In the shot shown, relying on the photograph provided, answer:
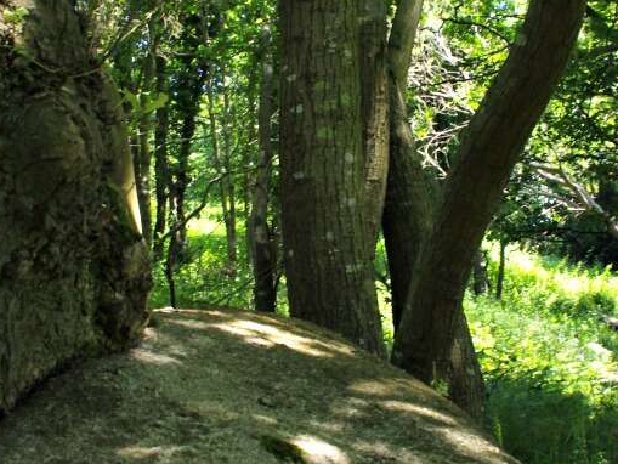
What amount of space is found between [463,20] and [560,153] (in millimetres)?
2438

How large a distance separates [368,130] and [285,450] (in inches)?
114

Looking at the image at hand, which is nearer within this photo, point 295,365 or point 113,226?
point 113,226

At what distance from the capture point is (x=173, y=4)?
701cm

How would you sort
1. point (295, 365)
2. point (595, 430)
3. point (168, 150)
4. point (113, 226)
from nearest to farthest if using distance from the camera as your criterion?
point (113, 226) < point (295, 365) < point (595, 430) < point (168, 150)

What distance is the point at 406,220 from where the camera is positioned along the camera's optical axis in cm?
572

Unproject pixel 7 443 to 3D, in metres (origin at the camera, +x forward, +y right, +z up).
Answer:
(2.68, -0.97, -0.68)

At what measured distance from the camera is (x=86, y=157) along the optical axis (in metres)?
2.87

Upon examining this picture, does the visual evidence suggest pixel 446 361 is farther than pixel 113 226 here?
Yes

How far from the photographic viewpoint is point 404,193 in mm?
5725

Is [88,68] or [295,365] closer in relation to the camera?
[88,68]

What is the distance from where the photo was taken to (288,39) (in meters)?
5.17

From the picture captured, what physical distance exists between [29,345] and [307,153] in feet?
8.15

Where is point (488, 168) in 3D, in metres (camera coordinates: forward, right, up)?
(4.24, 0.93, 0.33)

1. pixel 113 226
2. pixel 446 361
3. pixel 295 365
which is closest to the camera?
pixel 113 226

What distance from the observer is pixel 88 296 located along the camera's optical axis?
322cm

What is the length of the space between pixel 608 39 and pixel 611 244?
72.4 feet

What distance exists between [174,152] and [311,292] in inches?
523

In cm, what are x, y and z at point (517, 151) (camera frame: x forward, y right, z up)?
(424, 109, 42)

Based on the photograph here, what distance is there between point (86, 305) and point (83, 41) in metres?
1.01

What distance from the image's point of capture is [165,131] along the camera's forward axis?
55.2 feet

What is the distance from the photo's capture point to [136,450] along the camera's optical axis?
276cm

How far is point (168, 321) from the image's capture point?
406 cm
